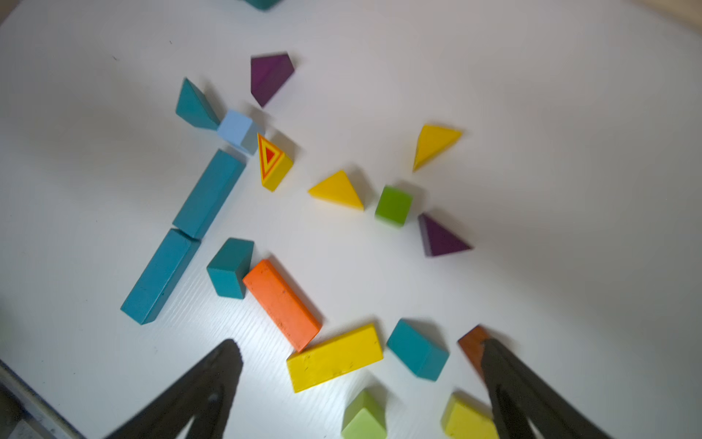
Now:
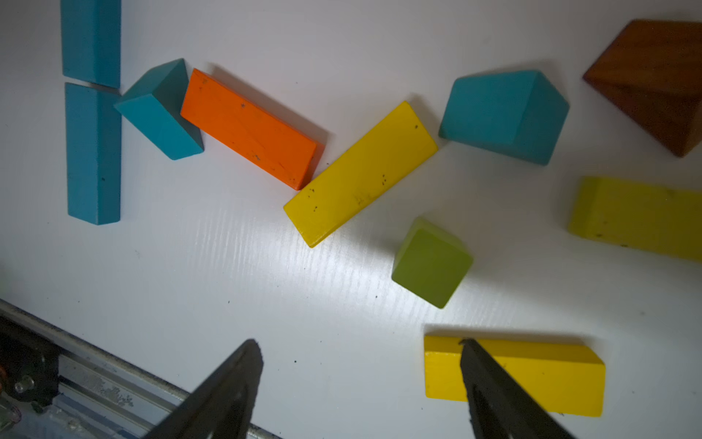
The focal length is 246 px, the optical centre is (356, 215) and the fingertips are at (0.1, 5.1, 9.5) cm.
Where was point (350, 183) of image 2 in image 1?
[332, 360]
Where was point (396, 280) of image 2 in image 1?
[343, 435]
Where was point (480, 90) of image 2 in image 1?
[408, 334]
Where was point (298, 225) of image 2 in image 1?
[292, 375]
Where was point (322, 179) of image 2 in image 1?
[316, 352]
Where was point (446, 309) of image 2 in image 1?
out of view
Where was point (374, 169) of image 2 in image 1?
[348, 357]
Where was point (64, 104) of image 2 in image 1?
[162, 240]
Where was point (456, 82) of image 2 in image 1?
[399, 320]
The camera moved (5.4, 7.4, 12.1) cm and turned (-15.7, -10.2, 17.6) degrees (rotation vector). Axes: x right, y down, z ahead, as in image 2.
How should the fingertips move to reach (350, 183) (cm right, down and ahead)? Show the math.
Match in image 1: (332, 360)
Lens distortion: small, but non-square pixels can throw off triangulation
Estimated depth: about 14.1 cm
Right of the camera = (x - centre x) * depth / focal length = (350 - 356) * 14.1 / 246 = -0.3 cm
Down from the camera = (y - centre y) * depth / focal length = (183 - 215) * 14.1 / 246 = -1.8 cm
From the fingertips = (right, down, depth) - fingertips = (-0.3, -1.8, 14.1) - (0.1, 5.1, 9.5) = (-0.4, -6.9, 4.6) cm
Between the fingers? no
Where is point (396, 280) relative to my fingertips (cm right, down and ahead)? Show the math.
Match in image 1: (343, 435)
Lens distortion: small, but non-square pixels can throw off triangulation
Estimated depth: about 13.0 cm
Right of the camera: about 2.2 cm
Down from the camera: about 3.2 cm
From the fingertips = (right, down, depth) - fingertips = (2.2, 3.2, 13.0) - (0.1, 5.1, 9.5) = (2.1, -1.9, 3.5) cm
Between the fingers? no
